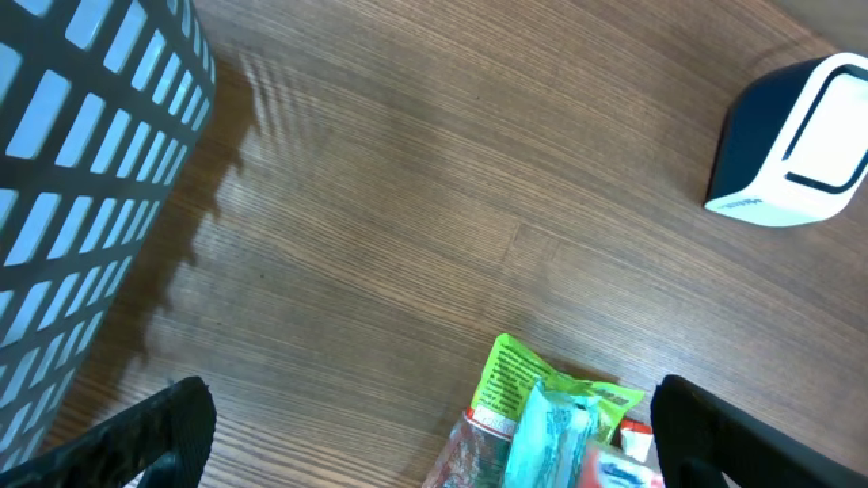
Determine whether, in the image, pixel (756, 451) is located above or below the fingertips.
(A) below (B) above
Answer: A
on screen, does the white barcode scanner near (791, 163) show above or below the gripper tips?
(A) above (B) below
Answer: A
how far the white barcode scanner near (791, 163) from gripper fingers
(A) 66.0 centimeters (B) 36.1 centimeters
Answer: B
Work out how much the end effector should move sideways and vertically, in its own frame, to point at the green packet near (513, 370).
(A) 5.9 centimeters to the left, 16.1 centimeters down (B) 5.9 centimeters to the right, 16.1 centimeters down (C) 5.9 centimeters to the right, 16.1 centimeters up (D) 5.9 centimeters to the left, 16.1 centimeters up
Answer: B
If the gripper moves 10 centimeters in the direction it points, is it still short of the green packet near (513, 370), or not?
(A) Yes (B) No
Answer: A
